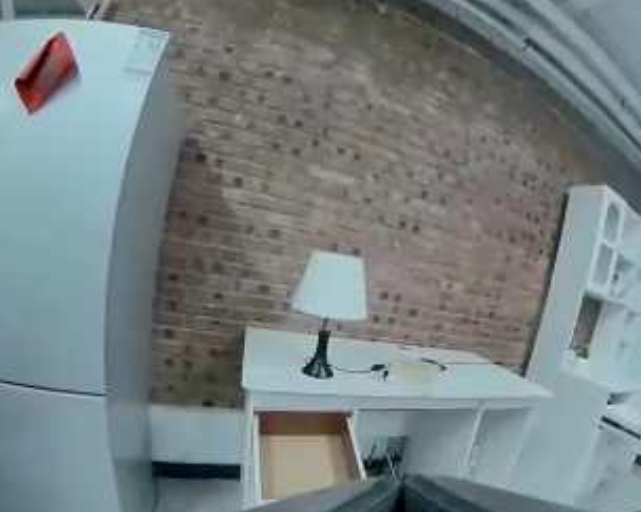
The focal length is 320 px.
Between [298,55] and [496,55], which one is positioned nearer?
[298,55]

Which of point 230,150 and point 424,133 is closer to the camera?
point 230,150

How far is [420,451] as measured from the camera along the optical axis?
49.26 inches

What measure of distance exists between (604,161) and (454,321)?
6.039 ft

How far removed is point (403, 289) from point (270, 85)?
3.575 ft

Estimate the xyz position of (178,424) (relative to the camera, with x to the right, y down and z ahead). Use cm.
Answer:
(-64.6, 69.3, 123.8)

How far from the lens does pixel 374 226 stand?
1.462 m

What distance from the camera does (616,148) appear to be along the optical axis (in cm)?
191.3

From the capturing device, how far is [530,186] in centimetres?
168.1

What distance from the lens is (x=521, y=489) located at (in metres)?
1.311

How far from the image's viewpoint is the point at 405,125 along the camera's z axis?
147.9 centimetres

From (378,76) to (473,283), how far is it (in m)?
1.156

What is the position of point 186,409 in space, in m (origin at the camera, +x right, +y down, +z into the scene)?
(-0.602, 0.631, 1.257)

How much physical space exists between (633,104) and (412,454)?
256.0 cm

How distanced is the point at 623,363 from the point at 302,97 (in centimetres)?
282.5

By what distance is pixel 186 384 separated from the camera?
4.226 ft

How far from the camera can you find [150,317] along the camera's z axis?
116.3cm

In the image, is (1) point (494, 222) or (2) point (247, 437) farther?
(1) point (494, 222)

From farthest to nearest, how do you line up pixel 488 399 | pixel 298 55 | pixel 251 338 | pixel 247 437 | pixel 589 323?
pixel 589 323
pixel 298 55
pixel 251 338
pixel 488 399
pixel 247 437

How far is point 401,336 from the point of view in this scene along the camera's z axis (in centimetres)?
151.8

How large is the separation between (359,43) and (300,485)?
177.5cm

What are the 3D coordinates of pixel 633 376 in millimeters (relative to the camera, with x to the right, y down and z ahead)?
(2605, 902, 1733)

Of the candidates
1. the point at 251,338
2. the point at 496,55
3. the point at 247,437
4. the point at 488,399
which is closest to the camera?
the point at 247,437
